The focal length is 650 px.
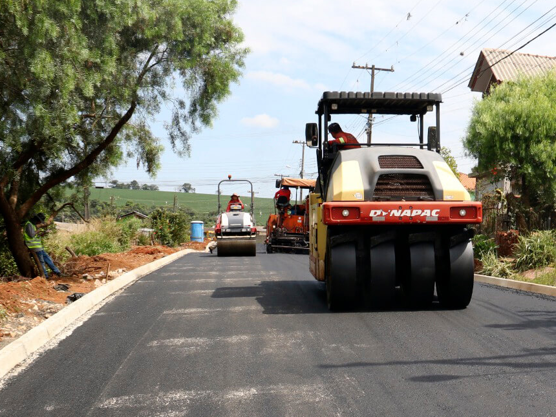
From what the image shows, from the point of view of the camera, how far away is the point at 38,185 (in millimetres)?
15117

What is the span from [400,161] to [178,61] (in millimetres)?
6358

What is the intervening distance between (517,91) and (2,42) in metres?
15.7

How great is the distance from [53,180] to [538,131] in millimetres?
13660

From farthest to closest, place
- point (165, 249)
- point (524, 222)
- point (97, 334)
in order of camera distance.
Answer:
point (165, 249), point (524, 222), point (97, 334)

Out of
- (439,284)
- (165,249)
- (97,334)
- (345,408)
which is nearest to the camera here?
(345,408)

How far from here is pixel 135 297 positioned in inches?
432

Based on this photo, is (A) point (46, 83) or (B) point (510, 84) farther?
(B) point (510, 84)

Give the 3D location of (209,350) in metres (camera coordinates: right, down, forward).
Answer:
(-0.70, 1.45, 6.62)

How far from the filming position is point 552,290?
11.2 metres

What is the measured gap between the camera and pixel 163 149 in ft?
54.4

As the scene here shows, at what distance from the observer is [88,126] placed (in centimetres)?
1366

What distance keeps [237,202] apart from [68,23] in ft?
59.4

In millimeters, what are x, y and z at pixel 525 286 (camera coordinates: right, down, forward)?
(4617, 1450, 12345)

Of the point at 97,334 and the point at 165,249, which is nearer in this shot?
the point at 97,334

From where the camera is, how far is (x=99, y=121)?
45.7 ft

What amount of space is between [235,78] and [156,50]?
179cm

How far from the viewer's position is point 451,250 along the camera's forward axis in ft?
29.2

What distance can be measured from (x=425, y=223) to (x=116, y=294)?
19.3 feet

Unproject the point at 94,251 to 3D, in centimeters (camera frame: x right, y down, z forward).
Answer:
(-628, 148, 2203)

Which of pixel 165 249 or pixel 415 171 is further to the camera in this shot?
pixel 165 249

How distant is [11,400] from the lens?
16.8 feet

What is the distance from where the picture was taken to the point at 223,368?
5896 mm
